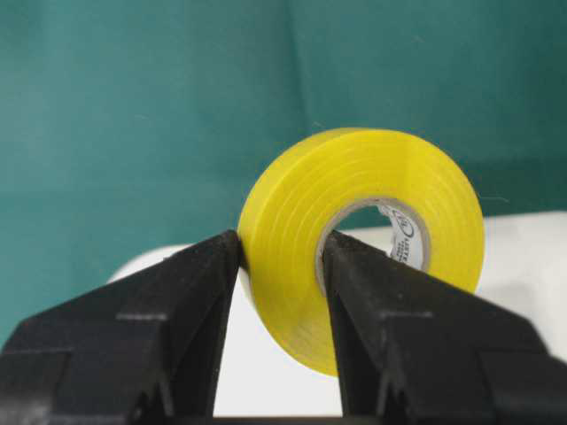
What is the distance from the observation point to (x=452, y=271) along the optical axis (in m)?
0.161

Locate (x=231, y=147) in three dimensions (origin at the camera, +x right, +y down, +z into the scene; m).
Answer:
(-0.022, -0.034, 0.263)

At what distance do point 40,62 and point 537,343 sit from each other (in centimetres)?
24.5

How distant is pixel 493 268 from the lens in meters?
0.265

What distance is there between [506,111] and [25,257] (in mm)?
238

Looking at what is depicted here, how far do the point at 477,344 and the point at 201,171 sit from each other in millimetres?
195

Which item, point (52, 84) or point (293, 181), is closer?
point (293, 181)

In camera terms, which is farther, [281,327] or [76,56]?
[76,56]

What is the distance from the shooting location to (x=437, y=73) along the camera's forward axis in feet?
0.952

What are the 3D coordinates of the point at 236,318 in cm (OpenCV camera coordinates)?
(-1.8, 4.2, 24.8)

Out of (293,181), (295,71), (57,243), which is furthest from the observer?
(295,71)

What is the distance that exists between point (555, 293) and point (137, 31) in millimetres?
228

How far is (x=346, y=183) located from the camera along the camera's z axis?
0.152m

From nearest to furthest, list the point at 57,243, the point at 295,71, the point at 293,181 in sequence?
the point at 293,181, the point at 57,243, the point at 295,71

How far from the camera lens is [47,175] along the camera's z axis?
0.248 m

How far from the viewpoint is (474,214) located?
0.523 feet

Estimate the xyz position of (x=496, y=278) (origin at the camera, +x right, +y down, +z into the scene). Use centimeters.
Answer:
(10.1, 2.7, 26.7)

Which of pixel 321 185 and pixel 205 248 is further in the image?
pixel 321 185

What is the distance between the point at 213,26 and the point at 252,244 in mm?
161

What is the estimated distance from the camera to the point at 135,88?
0.262 m

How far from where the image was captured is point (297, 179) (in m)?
0.149

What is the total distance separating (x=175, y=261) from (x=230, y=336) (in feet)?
0.466

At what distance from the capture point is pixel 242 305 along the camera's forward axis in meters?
0.248
